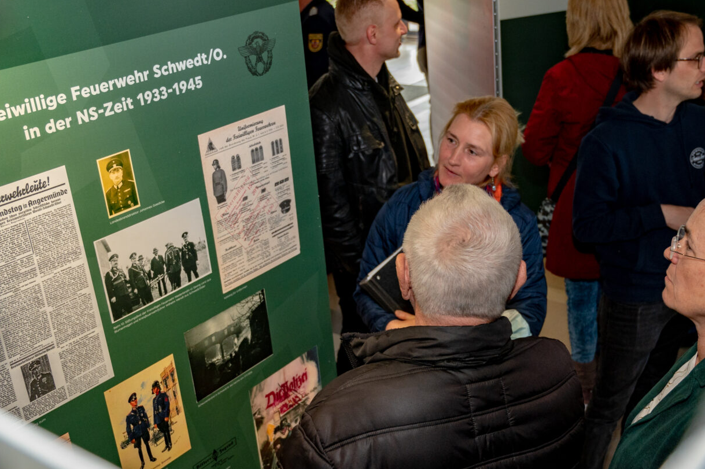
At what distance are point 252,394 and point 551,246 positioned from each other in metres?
1.52

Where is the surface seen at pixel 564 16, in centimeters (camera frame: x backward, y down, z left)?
(-497, -145, -141)

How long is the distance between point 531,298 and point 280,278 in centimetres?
87

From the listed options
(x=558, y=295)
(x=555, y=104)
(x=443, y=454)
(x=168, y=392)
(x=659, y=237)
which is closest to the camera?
(x=443, y=454)

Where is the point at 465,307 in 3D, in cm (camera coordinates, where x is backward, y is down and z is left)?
(-151, 15, -23)

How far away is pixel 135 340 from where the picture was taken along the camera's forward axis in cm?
194

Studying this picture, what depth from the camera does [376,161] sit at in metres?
3.16

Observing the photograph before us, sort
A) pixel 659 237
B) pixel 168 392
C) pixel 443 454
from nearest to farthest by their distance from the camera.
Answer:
1. pixel 443 454
2. pixel 168 392
3. pixel 659 237

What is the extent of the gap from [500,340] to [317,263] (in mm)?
1124

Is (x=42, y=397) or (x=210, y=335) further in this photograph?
(x=210, y=335)

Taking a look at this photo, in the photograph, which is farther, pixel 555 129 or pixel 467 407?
pixel 555 129

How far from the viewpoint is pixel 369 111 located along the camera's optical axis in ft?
10.3

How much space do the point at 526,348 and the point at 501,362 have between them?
0.09 meters

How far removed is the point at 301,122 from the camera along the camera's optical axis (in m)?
2.34

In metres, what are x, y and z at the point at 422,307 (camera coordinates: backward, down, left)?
(-1.56, 0.16, -0.15)

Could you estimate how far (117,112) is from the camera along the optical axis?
1790 mm

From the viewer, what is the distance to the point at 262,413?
2.42 m

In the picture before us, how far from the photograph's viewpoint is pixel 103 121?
5.78ft

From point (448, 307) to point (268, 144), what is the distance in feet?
3.10

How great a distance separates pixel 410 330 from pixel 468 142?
1.29m

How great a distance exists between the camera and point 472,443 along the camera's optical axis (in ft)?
4.71

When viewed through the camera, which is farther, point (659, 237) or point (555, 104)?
point (555, 104)

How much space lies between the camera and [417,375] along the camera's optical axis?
1440 mm
